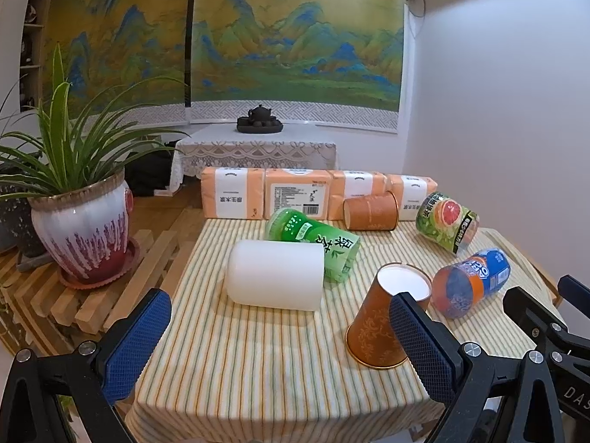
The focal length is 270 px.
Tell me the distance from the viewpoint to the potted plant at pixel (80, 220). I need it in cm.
~24.6 cm

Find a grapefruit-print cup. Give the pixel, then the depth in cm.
(445, 220), 36.8 cm

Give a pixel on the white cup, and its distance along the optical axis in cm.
(275, 274), 24.8 cm

